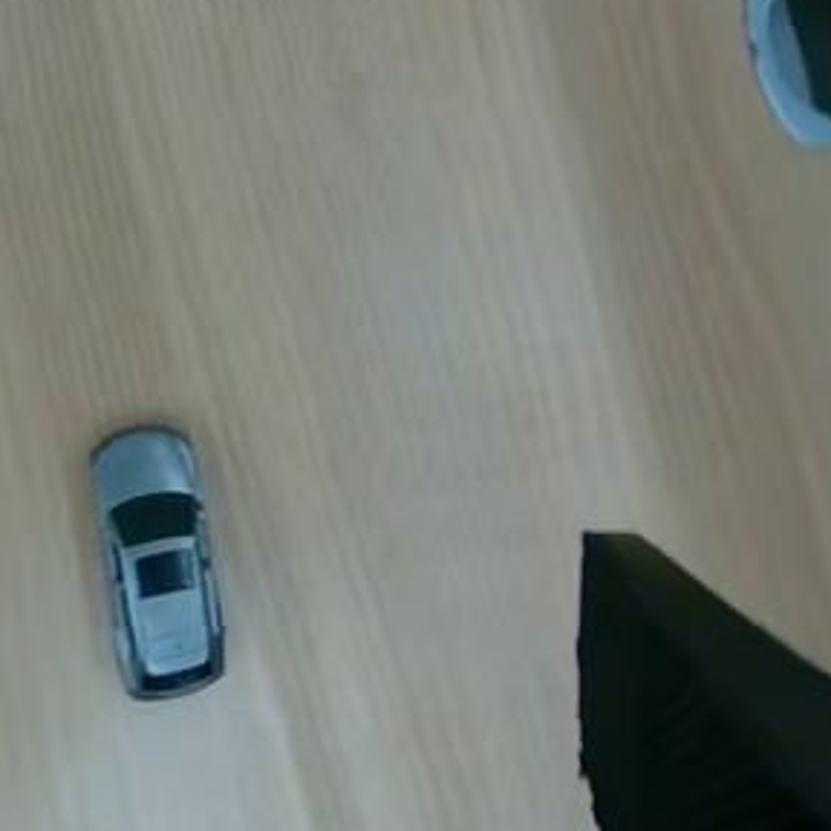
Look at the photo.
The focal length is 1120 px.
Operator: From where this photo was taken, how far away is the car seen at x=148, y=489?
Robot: ~0.284 m
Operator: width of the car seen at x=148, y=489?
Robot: ~0.026 m
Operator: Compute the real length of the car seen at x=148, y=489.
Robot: ~0.067 m
